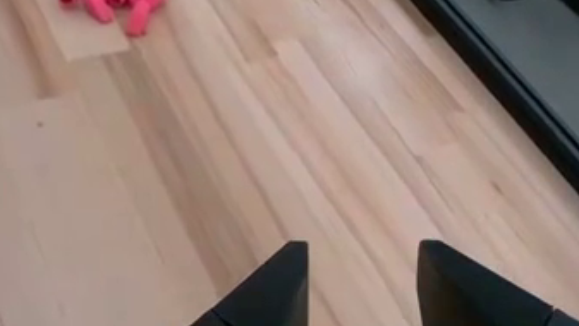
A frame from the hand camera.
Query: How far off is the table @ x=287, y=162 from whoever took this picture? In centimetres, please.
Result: 34.3 centimetres
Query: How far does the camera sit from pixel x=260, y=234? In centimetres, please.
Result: 30.8 centimetres
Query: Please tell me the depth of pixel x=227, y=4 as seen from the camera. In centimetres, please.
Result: 41.8 centimetres
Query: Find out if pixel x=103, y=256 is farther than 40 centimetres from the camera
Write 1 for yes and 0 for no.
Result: 0
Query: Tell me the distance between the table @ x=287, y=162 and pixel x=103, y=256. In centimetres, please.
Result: 12.1 centimetres
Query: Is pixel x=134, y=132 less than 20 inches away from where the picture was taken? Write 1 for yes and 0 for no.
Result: 1
